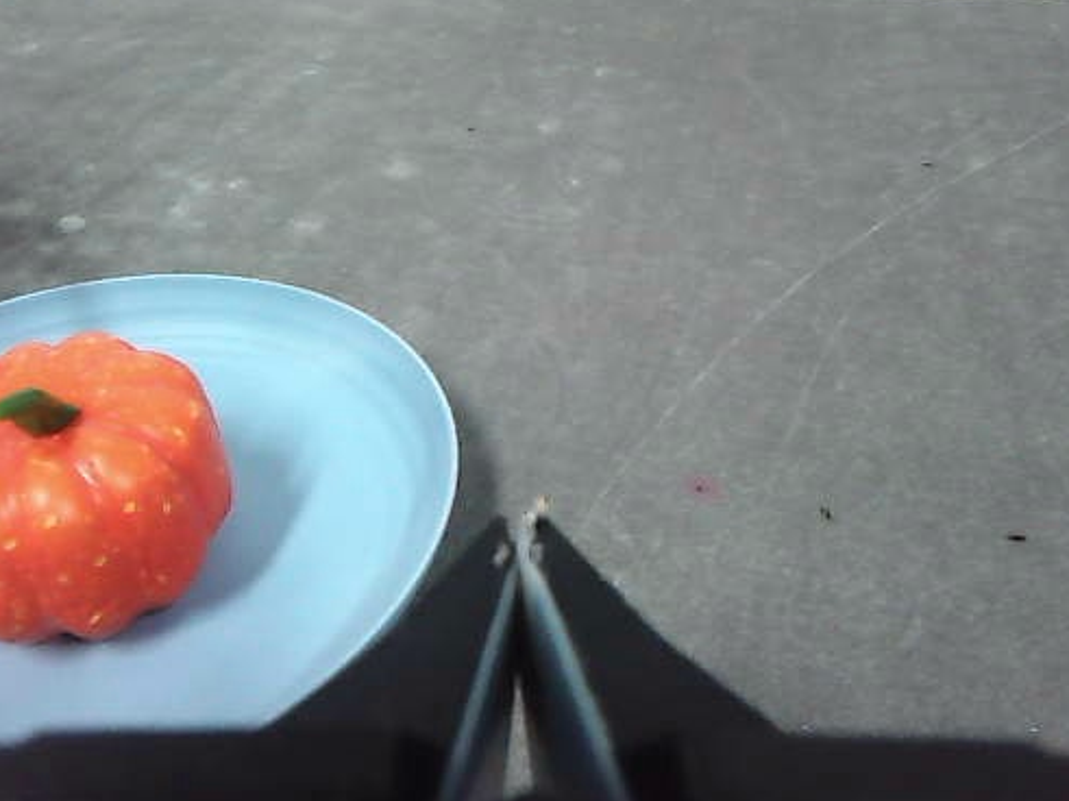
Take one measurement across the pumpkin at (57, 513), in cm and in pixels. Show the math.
True span ≈ 7.7 cm
Edge pixels: (29, 342), (77, 634)
Apparent span = sqrt((77 - 29)^2 + (634 - 342)^2) = 296 px
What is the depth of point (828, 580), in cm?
27.4
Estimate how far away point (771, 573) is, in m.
0.275
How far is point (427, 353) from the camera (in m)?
0.356
